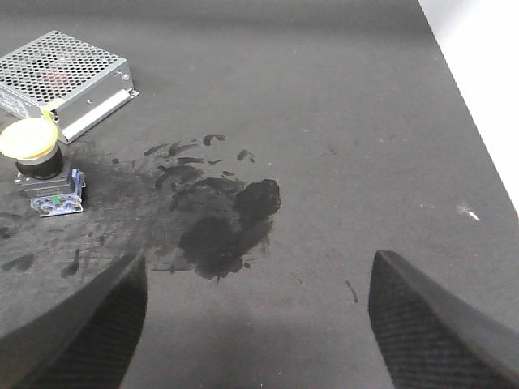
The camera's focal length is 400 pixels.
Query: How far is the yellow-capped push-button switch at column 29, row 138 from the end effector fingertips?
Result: The yellow-capped push-button switch at column 29, row 138 is 23.5 centimetres away.
